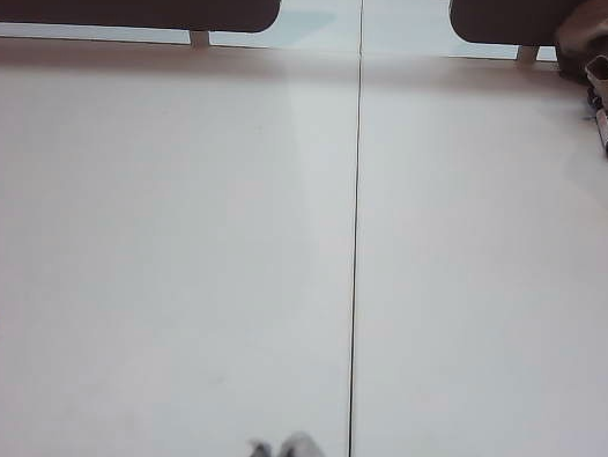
### How far back from the lens is the spot at 43,160?
~43.1 centimeters

### Pick the nearer of the spot at 557,312 and the spot at 258,122.
the spot at 557,312

### Tell me: the spot at 241,78 or the spot at 192,227, which is nearer the camera?
the spot at 192,227

